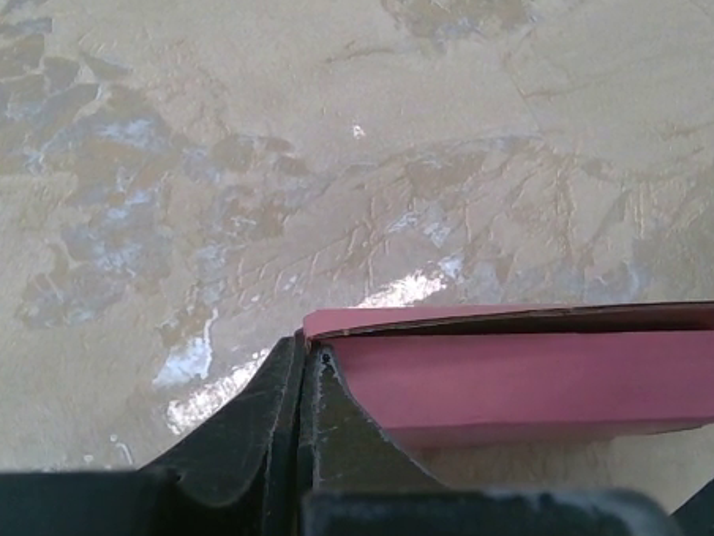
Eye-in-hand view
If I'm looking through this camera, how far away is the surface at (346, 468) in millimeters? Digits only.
78
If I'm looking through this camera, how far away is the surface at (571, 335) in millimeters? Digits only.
160
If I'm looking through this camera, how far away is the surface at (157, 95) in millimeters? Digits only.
263
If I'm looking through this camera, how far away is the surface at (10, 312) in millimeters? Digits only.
221
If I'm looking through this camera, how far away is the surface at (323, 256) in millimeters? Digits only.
248
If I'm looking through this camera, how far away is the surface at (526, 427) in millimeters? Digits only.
167
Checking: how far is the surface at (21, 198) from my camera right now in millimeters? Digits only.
237
